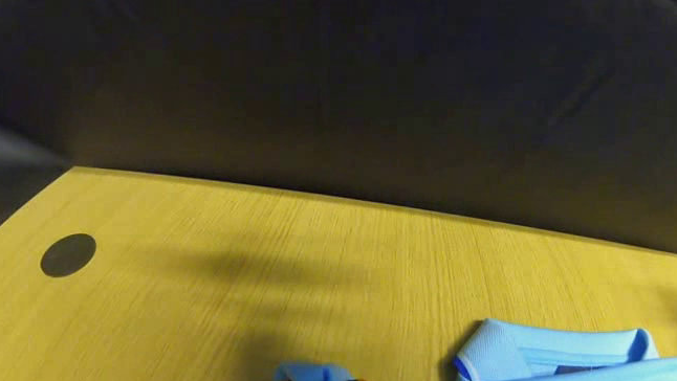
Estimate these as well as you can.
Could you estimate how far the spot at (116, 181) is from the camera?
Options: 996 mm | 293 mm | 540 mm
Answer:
293 mm
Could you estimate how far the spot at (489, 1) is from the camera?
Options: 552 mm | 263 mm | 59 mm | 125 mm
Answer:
125 mm
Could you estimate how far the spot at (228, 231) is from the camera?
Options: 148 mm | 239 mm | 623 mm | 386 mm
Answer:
239 mm
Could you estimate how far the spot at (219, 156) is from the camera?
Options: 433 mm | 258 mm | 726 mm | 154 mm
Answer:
258 mm
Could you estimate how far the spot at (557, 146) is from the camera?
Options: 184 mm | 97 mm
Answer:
184 mm
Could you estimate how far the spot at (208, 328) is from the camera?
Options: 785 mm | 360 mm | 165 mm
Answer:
165 mm
